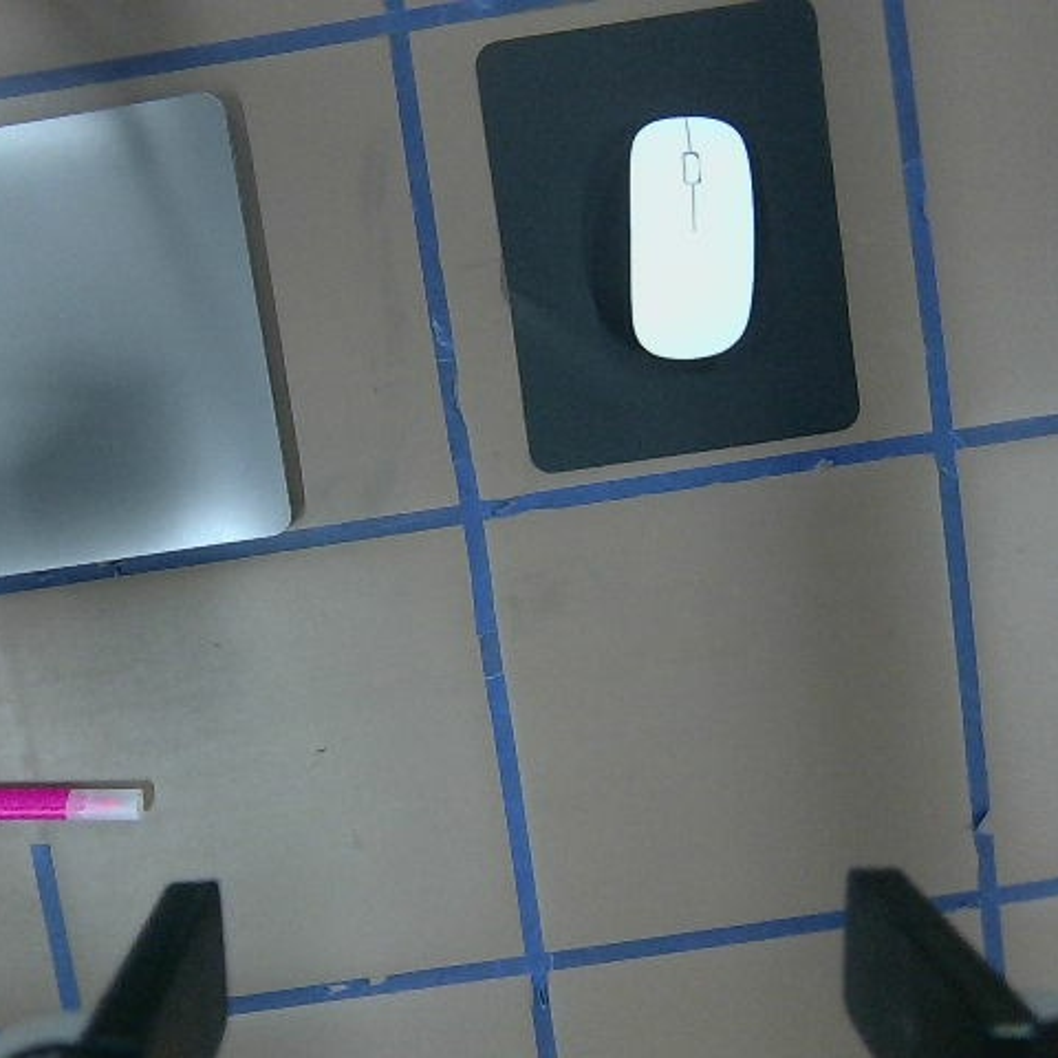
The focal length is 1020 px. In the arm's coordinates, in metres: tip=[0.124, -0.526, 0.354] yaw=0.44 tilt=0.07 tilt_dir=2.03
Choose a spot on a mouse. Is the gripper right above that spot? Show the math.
Mouse: at (693, 241)
Where the gripper would land: (484, 626)
Gap right in the picture ≈ 0.100 m
Gap up in the picture ≈ 0.181 m
Picture right, in the arm's axes = (cos(yaw), sin(yaw)) = (cos(0.44), sin(0.44)) = (0.905, 0.426)
Picture up, in the arm's axes = (-sin(yaw), cos(yaw)) = (-0.426, 0.905)
Move = gap right × picture right + gap up × picture up = 0.100 × (0.905, 0.426) + 0.181 × (-0.426, 0.905) = (0.013, 0.206) m
Target = tip + move = (0.124, -0.526) + (0.013, 0.206) = (0.137, -0.320) m
Length of the move = √(0.013² + 0.206²) = 0.206 m
Lined up (within 0.02 m)? 0.206 ≥ 0.02, so no
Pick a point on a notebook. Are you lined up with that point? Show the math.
Notebook: at (7, 375)
Where the gripper would land: (484, 626)
Gap right in the picture ≈ -0.228 m
Gap up in the picture ≈ 0.128 m
Picture right, in the arm's axes = (cos(yaw), sin(yaw)) = (cos(0.44), sin(0.44)) = (0.905, 0.426)
Picture up, in the arm's axes = (-sin(yaw), cos(yaw)) = (-0.426, 0.905)
Move = gap right × picture right + gap up × picture up = -0.228 × (0.905, 0.426) + 0.128 × (-0.426, 0.905) = (-0.261, 0.019) m
Target = tip + move = (0.124, -0.526) + (-0.261, 0.019) = (-0.137, -0.507) m
Length of the move = √((-0.261)² + 0.019²) = 0.262 m
Lined up (within 0.02 m)? 0.262 ≥ 0.02, so no
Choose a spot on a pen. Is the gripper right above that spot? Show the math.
Pen: at (12, 803)
Where the gripper would land: (484, 626)
Gap right in the picture ≈ -0.238 m
Gap up in the picture ≈ -0.083 m
Picture right, in the arm's axes = (cos(yaw), sin(yaw)) = (cos(0.44), sin(0.44)) = (0.905, 0.426)
Picture up, in the arm's axes = (-sin(yaw), cos(yaw)) = (-0.426, 0.905)
Move = gap right × picture right + gap up × picture up = -0.238 × (0.905, 0.426) + (-0.083) × (-0.426, 0.905) = (-0.180, -0.177) m
Target = tip + move = (0.124, -0.526) + (-0.180, -0.177) = (-0.056, -0.703) m
Length of the move = √((-0.180)² + (-0.177)²) = 0.252 m
Lined up (within 0.02 m)? 0.252 ≥ 0.02, so no
